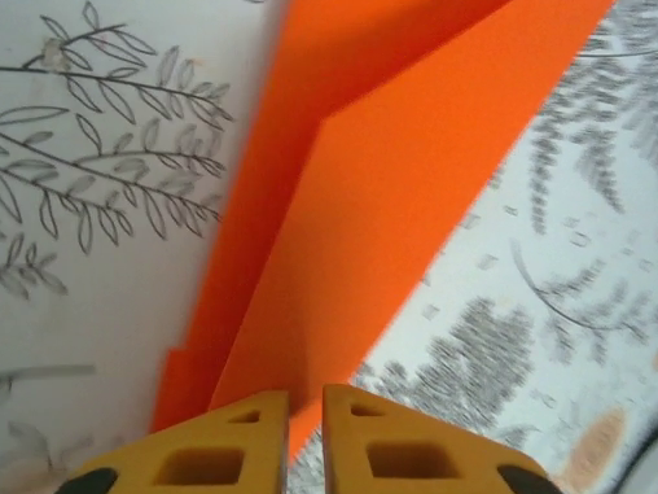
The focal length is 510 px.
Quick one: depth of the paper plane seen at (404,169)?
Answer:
~9.2 centimeters
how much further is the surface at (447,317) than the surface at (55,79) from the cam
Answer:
~6.8 centimeters
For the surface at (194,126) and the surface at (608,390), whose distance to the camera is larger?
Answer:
The surface at (608,390)
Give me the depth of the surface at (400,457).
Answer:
~7.4 centimeters
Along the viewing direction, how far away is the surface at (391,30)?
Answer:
~8.7 centimeters
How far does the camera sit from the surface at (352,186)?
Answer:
~8.7 centimeters
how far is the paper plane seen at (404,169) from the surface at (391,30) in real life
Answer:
~2.4 centimeters
